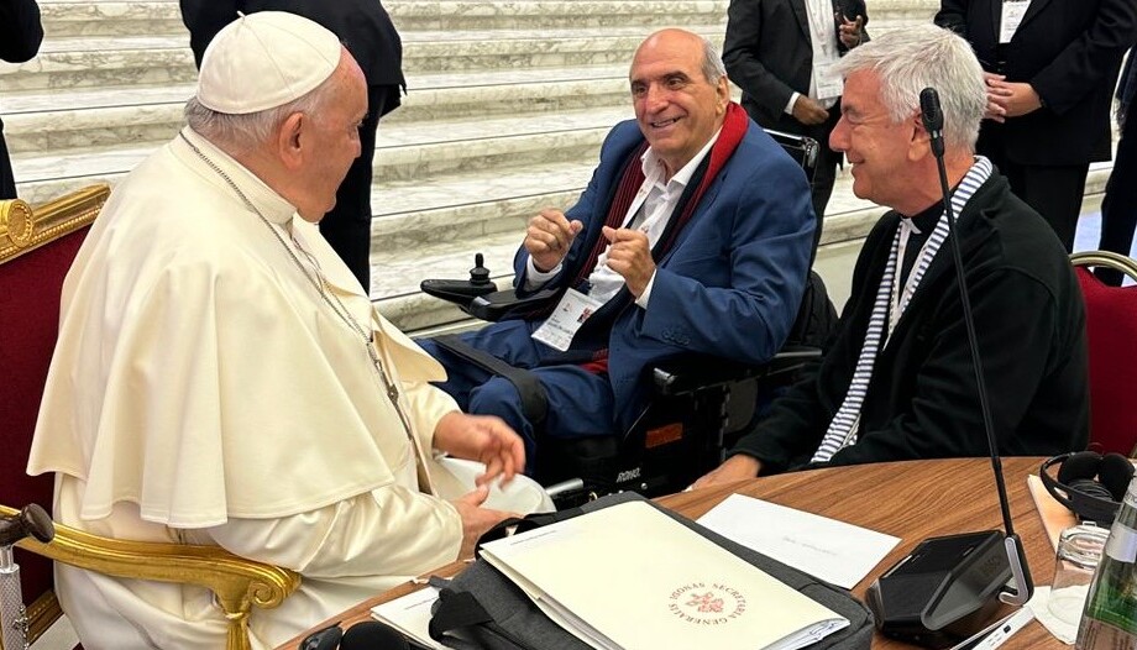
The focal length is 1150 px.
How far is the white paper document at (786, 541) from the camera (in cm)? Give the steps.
Opposite edges: (703, 514), (876, 565)
Physical size ≈ 24.6 cm
Apparent size = sqrt((876 - 703)^2 + (565 - 514)^2) = 180 px
Distance = focal length * physical size / apparent size = 1150 * 24.6 / 180 = 157.2 cm
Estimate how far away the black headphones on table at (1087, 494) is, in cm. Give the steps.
Opposite edges: (1038, 473), (1136, 473)
Physical size ≈ 13.9 cm
Apparent size = 1136 - 1038 = 98 px
Distance = focal length * physical size / apparent size = 1150 * 13.9 / 98 = 163.1 cm
